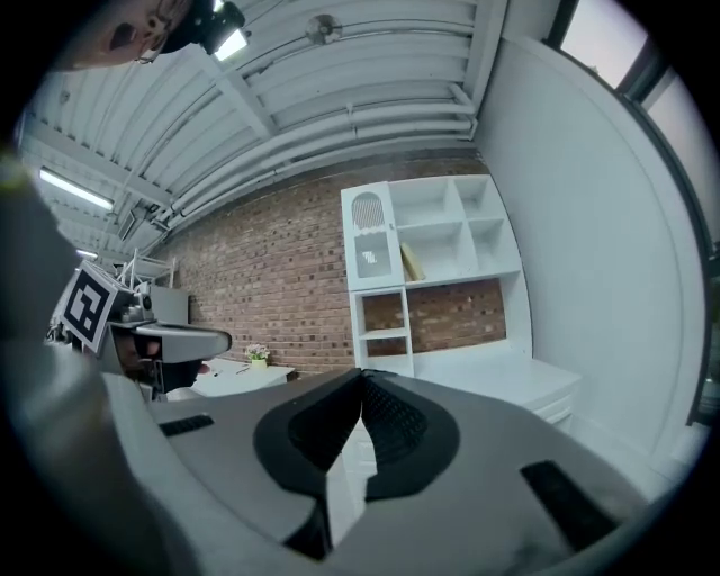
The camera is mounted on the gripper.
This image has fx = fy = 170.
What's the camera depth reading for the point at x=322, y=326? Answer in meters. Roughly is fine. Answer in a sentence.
The point at x=322, y=326 sits about 1.3 metres away.
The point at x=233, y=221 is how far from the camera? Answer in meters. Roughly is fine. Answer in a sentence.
The depth is 1.6 metres.
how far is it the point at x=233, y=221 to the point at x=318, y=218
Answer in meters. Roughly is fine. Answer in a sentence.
It comes to 1.1 metres.
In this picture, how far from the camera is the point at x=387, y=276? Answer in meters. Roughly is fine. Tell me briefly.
About 0.9 metres from the camera.
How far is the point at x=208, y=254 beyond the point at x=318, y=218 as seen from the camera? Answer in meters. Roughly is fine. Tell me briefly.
Estimated 0.2 metres.
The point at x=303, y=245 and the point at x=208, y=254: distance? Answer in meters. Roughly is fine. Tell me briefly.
roughly 1.3 metres
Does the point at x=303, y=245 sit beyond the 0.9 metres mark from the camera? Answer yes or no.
Yes
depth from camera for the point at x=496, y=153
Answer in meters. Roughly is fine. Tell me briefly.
About 1.0 metres from the camera.
